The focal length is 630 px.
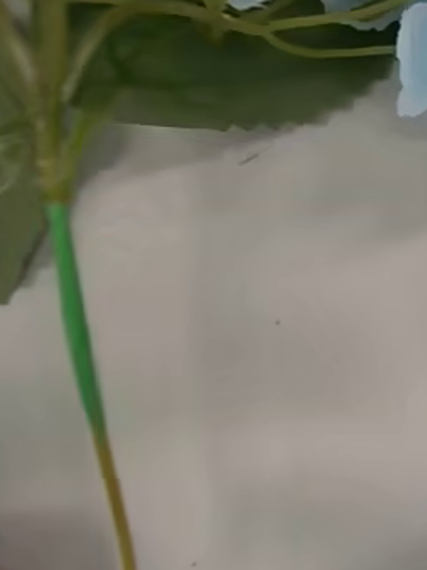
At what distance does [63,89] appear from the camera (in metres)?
0.137

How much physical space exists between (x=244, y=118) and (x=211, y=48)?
0.016 m

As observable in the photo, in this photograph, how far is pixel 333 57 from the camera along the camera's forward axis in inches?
5.03

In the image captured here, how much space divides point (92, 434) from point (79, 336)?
0.025 metres

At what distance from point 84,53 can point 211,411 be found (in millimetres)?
85

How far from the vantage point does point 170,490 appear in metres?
0.159

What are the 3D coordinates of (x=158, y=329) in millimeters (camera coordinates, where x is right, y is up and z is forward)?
(-13, -10, 150)

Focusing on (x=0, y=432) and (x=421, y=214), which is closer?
(x=421, y=214)

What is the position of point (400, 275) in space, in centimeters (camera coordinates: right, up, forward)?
(4.1, 0.2, 13.6)

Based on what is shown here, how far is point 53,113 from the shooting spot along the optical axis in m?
0.140

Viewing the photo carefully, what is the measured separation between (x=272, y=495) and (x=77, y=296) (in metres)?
0.067

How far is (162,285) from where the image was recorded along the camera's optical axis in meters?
0.148

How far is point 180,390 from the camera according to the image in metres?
0.153

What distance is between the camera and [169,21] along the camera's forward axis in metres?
0.128

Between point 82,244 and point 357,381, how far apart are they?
71 mm

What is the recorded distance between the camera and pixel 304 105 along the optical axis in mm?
132

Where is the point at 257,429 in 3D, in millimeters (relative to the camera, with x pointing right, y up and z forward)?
(11, -34, 151)

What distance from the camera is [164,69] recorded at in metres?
0.133

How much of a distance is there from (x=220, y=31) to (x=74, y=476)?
11.2 cm
